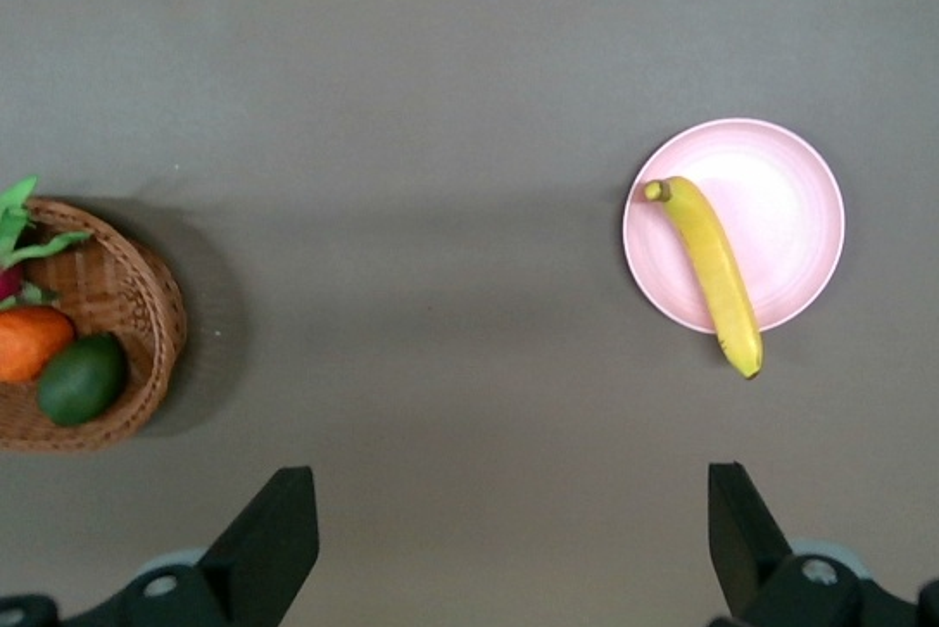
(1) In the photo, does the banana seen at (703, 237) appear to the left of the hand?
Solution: no
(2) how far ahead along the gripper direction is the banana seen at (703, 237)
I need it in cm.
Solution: 41.8 cm forward.
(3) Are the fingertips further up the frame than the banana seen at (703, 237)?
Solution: No.
